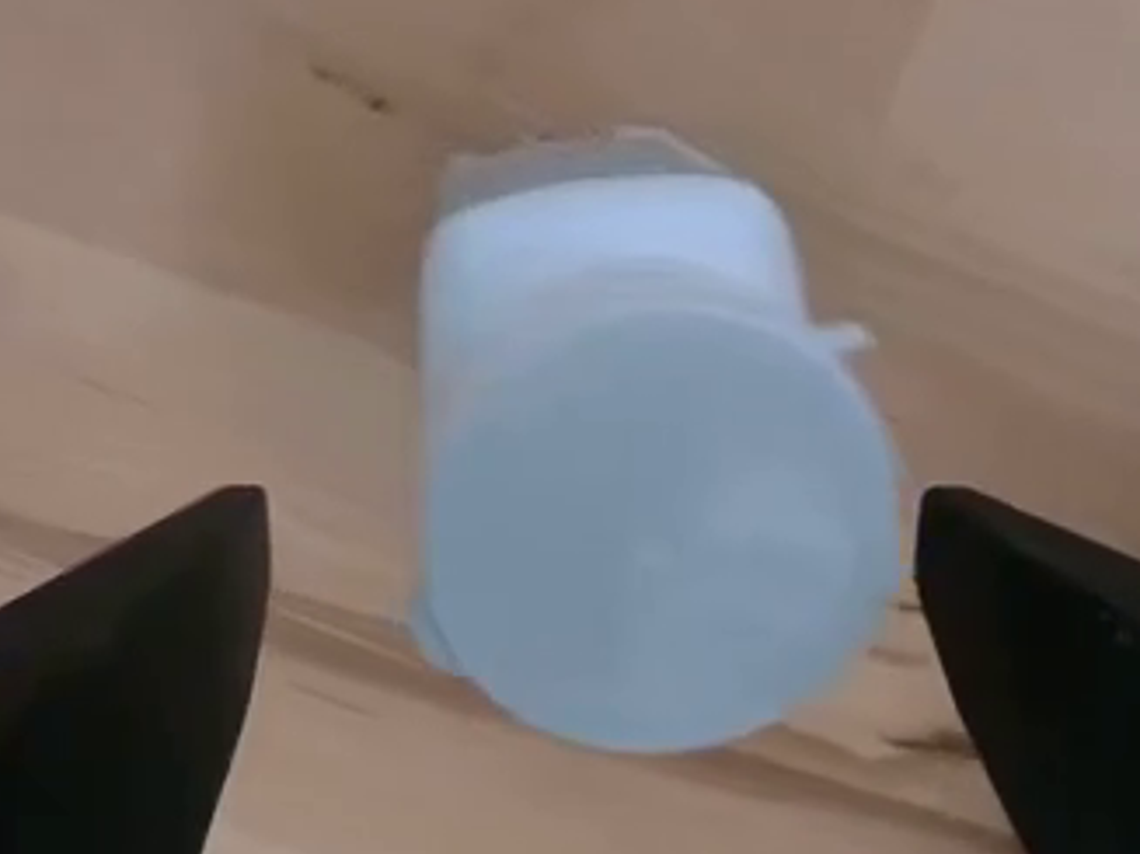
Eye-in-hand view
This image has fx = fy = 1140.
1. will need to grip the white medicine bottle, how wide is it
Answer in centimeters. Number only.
3.7
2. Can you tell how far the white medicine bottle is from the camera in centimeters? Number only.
8.9
